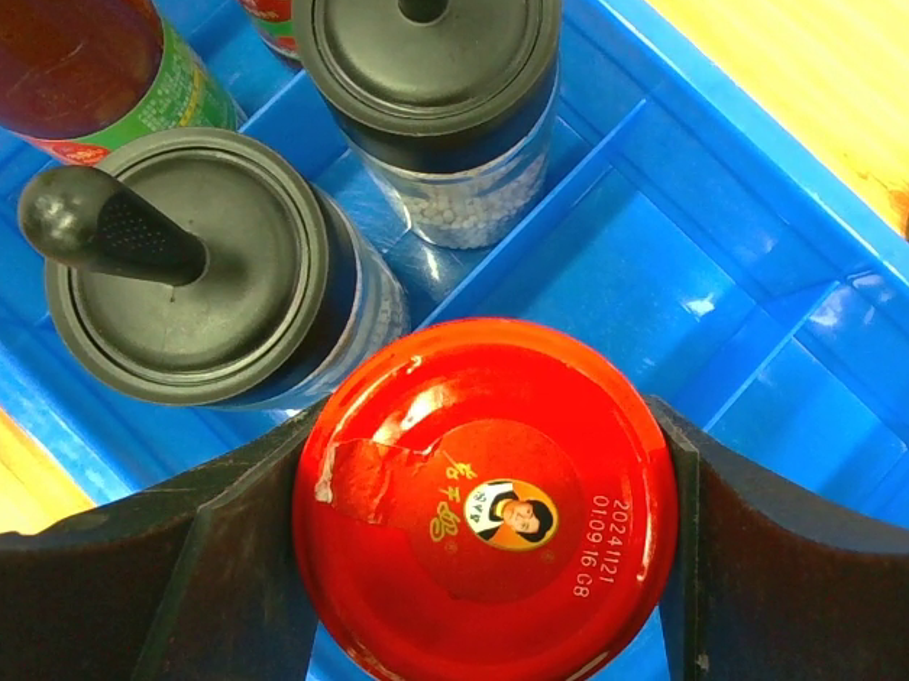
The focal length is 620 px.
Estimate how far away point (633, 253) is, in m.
0.25
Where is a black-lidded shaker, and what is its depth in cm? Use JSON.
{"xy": [185, 269], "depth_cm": 12.3}
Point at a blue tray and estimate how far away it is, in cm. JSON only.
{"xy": [838, 320], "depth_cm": 20.9}
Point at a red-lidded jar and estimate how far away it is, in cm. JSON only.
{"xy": [484, 500], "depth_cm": 10.0}
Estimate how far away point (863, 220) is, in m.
0.17
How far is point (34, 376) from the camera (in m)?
0.16
